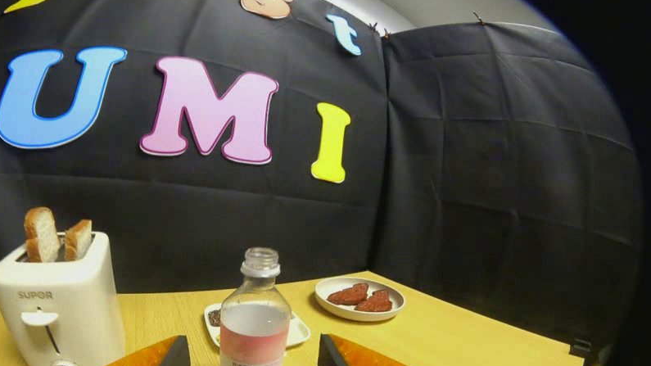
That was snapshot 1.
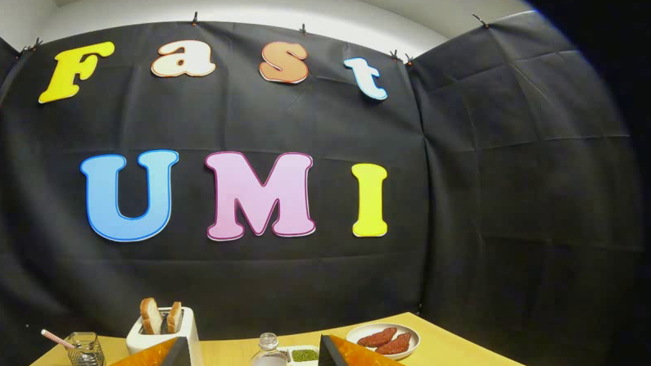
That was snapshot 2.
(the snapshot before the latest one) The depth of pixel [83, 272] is 13.6 centimeters.
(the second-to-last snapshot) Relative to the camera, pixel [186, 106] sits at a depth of 52.5 centimeters.
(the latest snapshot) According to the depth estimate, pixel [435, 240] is 111.5 centimeters from the camera.
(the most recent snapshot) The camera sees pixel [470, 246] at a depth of 98.1 centimeters.
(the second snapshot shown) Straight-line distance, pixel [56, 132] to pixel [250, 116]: 63.8 centimeters.
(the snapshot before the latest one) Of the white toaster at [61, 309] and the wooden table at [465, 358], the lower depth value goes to the white toaster.
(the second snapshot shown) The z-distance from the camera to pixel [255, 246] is 73.5 centimeters.
